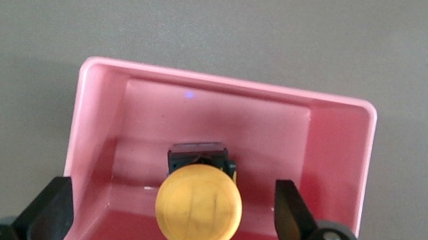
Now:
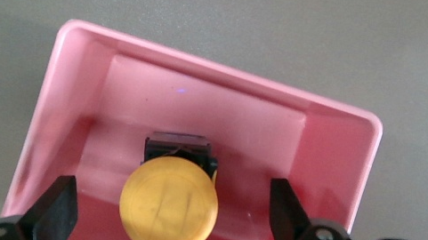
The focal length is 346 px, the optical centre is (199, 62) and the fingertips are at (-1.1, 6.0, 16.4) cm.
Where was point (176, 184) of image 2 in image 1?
[202, 188]
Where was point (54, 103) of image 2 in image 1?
[84, 133]
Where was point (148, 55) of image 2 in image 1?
[159, 77]
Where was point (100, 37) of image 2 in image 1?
[116, 68]
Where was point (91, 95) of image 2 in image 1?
[113, 119]
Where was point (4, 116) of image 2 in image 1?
[36, 150]
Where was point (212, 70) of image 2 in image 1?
[218, 83]
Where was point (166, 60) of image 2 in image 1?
[176, 79]
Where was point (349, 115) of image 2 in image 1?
[347, 105]
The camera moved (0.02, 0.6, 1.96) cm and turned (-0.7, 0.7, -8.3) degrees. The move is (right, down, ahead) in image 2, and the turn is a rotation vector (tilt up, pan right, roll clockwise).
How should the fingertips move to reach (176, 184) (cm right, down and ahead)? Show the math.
Same point in image 1: (202, 188)
Lens distortion: small
With the camera's turn undone = (202, 188) rotated by (0.7, -0.7, 8.3) degrees = (180, 182)
Parallax in x = 180 - 176 = 4 px, too small to triangulate
Depth by eye: about 13.2 cm
Right of the camera = (x - centre x) * depth / focal length = (176 - 199) * 13.2 / 346 = -0.9 cm
Down from the camera = (y - centre y) * depth / focal length = (184 - 62) * 13.2 / 346 = 4.7 cm
Offset = (right, down, depth) - fingertips = (-0.9, 4.7, 13.2) - (-1.1, 6.0, 16.4) = (0.2, -1.3, -3.2) cm
Between the fingers? maybe
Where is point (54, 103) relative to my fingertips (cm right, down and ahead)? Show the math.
Same point in image 1: (84, 133)
Lens distortion: small
With the camera's turn undone = (84, 133) rotated by (0.7, -0.7, 8.3) degrees = (71, 111)
Parallax in x = 71 - 54 = 17 px
Pixels from centre = 71 - 199 = -128 px
Depth = (focal length * move right - pixels from centre * move ahead) / parallax = (346 * 0.02 - (-128) * 1.96) / 17 = (6.92 - (-250.88)) / 17 = 257.8 / 17 = 15.2 cm
Right of the camera = (x - centre x) * depth / focal length = (54 - 199) * 15.2 / 346 = -6.4 cm
Down from the camera = (y - centre y) * depth / focal length = (103 - 62) * 15.2 / 346 = 1.8 cm
Offset = (right, down, depth) - fingertips = (-6.4, 1.8, 15.2) - (-1.1, 6.0, 16.4) = (-5.3, -4.2, -1.2) cm
Between the fingers? no
